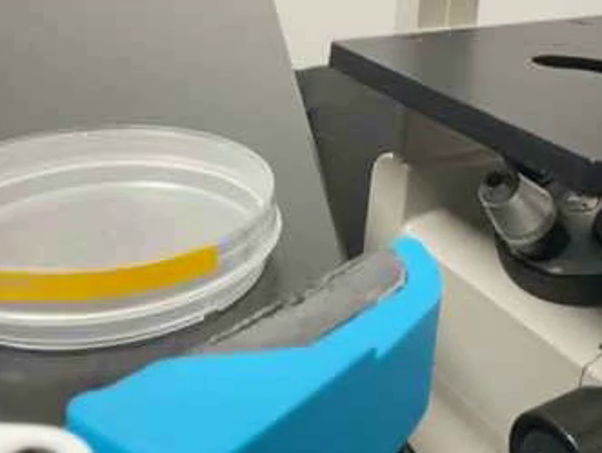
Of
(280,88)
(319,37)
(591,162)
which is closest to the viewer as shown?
(591,162)

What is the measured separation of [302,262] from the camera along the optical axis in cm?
22.0

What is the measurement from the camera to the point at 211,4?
22.50 inches

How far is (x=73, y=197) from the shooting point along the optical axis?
0.25m

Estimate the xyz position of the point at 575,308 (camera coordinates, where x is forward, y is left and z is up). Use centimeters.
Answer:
(31.8, -11.0, -3.3)

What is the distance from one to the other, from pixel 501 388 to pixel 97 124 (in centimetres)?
20.4

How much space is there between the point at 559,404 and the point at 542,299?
0.06 meters

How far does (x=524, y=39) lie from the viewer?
374mm

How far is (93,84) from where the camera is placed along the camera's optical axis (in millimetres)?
381

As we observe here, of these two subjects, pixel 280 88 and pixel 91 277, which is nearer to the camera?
pixel 91 277

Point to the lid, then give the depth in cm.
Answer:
(84, 191), 25.2 cm

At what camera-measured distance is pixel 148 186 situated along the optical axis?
25.5cm

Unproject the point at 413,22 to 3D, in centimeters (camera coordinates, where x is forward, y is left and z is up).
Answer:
(41.5, -6.0, 10.9)

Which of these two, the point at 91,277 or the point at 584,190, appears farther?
the point at 584,190

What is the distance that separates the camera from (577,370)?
0.30 meters

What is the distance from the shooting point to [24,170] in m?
0.24

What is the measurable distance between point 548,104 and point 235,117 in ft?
0.43

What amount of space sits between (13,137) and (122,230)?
0.347 feet
